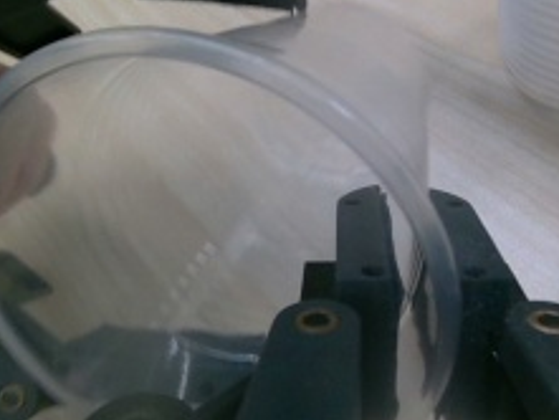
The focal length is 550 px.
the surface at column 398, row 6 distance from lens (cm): 24
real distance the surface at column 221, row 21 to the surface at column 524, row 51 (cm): 15
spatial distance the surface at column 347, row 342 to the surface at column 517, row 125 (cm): 16
